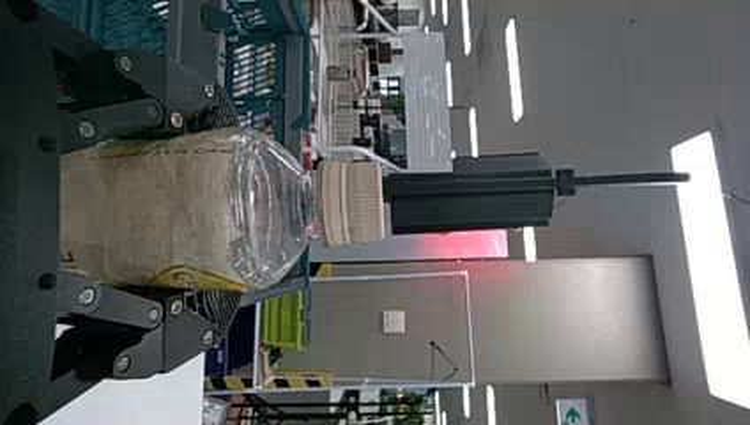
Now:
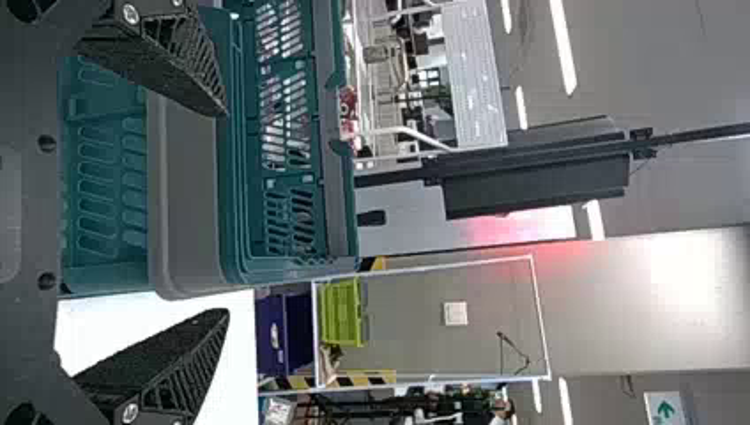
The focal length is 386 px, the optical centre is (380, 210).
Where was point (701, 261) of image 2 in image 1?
[609, 286]
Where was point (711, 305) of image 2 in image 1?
[614, 325]
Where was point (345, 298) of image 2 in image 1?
[289, 303]
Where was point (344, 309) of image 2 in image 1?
[287, 312]
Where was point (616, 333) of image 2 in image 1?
[535, 346]
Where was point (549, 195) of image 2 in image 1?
[484, 220]
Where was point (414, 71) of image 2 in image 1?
[376, 78]
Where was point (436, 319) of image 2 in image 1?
[375, 326]
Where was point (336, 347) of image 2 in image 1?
[277, 349]
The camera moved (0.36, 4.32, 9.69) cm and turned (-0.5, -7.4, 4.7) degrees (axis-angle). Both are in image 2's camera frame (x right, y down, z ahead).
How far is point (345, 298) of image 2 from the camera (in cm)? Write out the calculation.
Same point in image 1: (289, 303)
Lens distortion: small
Without the rotation = (289, 303) rotated by (0.5, 7.4, -4.7) degrees = (348, 303)
Shift in y = 303 - 298 = 5 px, too small to triangulate
Depth by eye ≈ 196.1 cm
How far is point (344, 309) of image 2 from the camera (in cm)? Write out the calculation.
Same point in image 1: (287, 312)
Lens distortion: small
Without the rotation = (287, 312) rotated by (0.5, 7.4, -4.7) degrees = (347, 311)
Shift in x = 347 - 344 = 3 px, too small to triangulate
Depth by eye ≈ 195.3 cm
